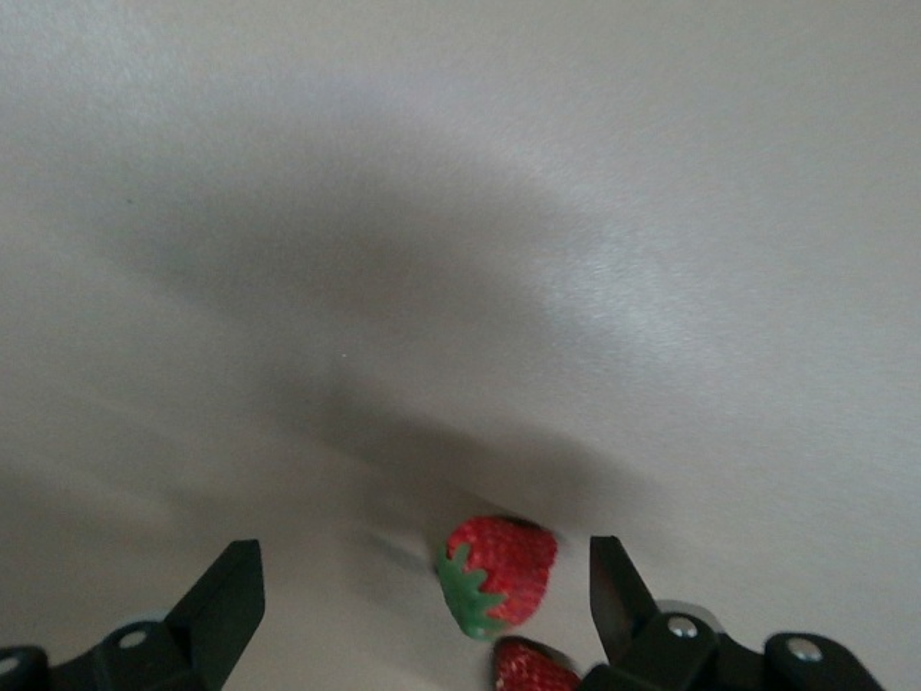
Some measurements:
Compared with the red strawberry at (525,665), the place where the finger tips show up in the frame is higher.
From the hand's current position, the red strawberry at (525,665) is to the right.
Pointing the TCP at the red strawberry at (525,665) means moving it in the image down.
